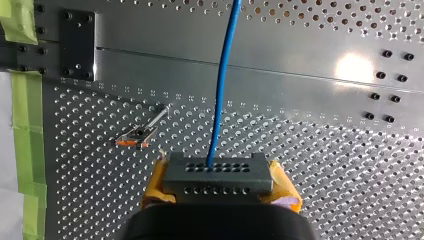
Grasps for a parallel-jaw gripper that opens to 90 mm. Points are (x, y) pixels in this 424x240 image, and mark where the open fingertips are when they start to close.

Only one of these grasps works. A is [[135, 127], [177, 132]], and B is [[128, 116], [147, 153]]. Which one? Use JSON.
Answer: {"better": "B", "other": "slips"}

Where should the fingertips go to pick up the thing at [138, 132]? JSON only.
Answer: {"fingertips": [[105, 129], [171, 142]]}

